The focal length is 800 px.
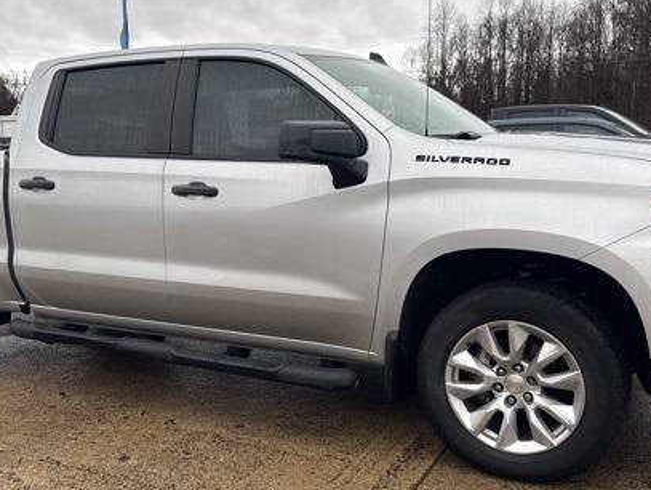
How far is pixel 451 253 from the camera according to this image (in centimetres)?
341

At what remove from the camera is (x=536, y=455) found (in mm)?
3317

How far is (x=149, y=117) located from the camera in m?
4.21

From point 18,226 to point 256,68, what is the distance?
1703mm

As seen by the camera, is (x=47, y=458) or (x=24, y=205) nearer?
(x=47, y=458)

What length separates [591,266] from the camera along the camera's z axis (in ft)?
10.5

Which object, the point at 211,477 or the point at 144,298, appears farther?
the point at 144,298

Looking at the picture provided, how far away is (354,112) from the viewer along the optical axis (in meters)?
3.65

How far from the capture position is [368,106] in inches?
145

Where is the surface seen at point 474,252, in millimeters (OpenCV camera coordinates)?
(634, 32, 3403)

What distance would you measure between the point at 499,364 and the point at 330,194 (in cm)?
105

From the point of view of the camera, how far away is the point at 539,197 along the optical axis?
3.20m

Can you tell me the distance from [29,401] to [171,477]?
4.94ft

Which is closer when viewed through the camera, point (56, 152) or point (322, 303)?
point (322, 303)

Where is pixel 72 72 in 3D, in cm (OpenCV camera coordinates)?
(-145, -99, 462)

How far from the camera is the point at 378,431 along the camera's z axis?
13.2ft

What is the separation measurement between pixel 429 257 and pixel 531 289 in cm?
44

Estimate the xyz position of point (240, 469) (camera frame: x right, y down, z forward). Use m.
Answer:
(-0.39, 1.02, 3.57)

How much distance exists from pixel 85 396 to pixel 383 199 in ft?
7.56

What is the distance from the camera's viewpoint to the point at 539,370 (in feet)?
10.8

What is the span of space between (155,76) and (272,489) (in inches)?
88.1
